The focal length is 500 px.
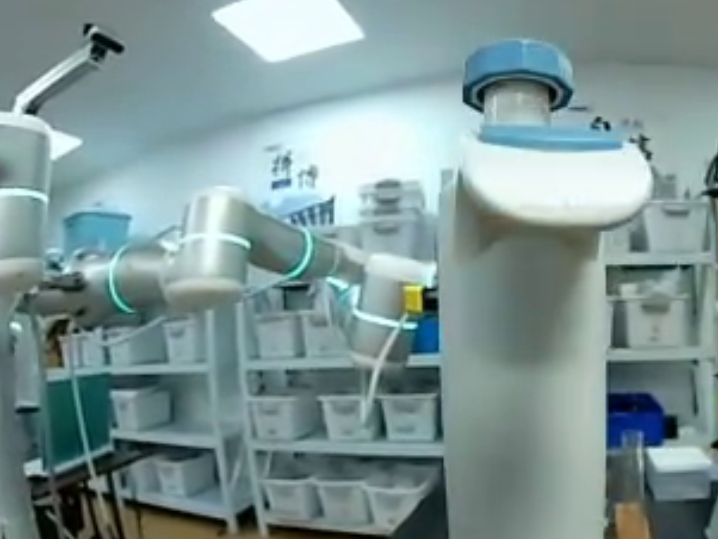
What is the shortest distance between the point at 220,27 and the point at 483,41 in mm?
1423

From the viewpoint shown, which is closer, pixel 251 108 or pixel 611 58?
pixel 611 58

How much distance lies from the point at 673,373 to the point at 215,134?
11.405 ft

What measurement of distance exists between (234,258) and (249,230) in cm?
6.1

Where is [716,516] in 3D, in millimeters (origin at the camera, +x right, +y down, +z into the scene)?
(459, 322, 480)

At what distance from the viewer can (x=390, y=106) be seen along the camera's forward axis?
3084 mm

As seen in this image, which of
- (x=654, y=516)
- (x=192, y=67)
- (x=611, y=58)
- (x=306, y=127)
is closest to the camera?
(x=654, y=516)

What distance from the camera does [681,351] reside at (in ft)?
5.84

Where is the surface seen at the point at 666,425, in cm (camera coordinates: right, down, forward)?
(132.3, 66.5, 181.5)

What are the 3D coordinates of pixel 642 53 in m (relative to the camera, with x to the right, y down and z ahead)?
(1.473, -1.327, 2.380)

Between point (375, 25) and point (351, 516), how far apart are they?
2.50 m

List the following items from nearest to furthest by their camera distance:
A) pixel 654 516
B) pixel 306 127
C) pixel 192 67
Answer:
1. pixel 654 516
2. pixel 192 67
3. pixel 306 127

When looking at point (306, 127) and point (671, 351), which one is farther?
point (306, 127)

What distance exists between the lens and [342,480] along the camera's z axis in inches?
93.17

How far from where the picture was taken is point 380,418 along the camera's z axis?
2.42 meters

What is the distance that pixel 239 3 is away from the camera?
215.6cm

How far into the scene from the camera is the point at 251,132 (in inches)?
138.12

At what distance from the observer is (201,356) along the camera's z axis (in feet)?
9.27

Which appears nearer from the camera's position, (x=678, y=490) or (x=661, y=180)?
(x=678, y=490)

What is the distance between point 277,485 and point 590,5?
287.4 centimetres

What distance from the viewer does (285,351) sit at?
2612 millimetres

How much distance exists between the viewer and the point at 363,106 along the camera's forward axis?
10.370 feet

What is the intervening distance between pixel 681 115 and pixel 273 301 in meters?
2.63
